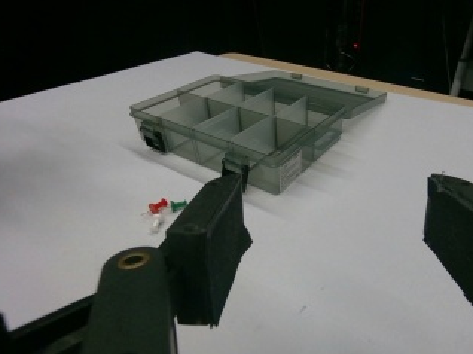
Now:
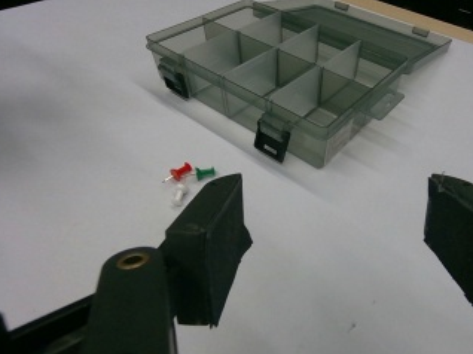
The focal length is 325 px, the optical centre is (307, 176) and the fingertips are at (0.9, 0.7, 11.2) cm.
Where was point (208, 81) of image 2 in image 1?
[182, 134]
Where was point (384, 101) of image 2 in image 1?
[325, 137]
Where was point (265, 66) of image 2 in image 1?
[229, 121]
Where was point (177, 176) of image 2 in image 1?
[154, 209]
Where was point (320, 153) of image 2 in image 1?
[276, 183]
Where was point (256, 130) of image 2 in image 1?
[221, 168]
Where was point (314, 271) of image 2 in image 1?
[272, 271]
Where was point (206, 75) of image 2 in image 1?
[179, 129]
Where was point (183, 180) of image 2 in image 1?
[160, 212]
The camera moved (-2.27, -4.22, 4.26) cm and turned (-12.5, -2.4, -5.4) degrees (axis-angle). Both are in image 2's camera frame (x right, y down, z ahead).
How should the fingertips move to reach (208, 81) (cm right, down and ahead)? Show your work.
Same point in image 1: (182, 134)
Lens distortion: small
Without the rotation = (182, 134) rotated by (12.5, 2.4, 5.4) degrees = (199, 48)
Disparity in y = 48 - 81 = -33 px
Pixels from centre = 48 - 176 = -128 px
Depth = (focal length * move down - pixels from centre * move ahead) / disparity = (325 * (-4.22) - (-128) * 4.26) / (-33) = (-1371.5 - (-545.28)) / (-33) = -826.22 / (-33) = 25.0 cm
Right of the camera = (x - centre x) * depth / focal length = (208 - 307) * 25.0 / 325 = -7.6 cm
Down from the camera = (y - centre y) * depth / focal length = (81 - 176) * 25.0 / 325 = -7.3 cm
From the fingertips = (right, down, depth) - fingertips = (-7.6, -7.3, 25.0) - (0.9, 0.7, 11.2) = (-8.5, -8.0, 13.8) cm
Between the fingers? no
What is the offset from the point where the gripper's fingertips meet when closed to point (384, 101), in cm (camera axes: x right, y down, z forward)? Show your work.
Same point in image 1: (325, 137)
Lens distortion: small
Without the rotation = (325, 137) rotated by (12.5, 2.4, 5.4) degrees = (347, 64)
Disparity in x = 347 - 384 = -37 px
Pixels from centre = 347 - 307 = 40 px
Depth = (focal length * move right - pixels from centre * move ahead) / disparity = (325 * (-2.27) - 40 * 4.26) / (-37) = (-737.75 - 170.4) / (-37) = -908.15 / (-37) = 24.5 cm
Right of the camera = (x - centre x) * depth / focal length = (384 - 307) * 24.5 / 325 = 5.8 cm
Down from the camera = (y - centre y) * depth / focal length = (101 - 176) * 24.5 / 325 = -5.7 cm
From the fingertips = (right, down, depth) - fingertips = (5.8, -5.7, 24.5) - (0.9, 0.7, 11.2) = (4.9, -6.4, 13.3) cm
Between the fingers? no
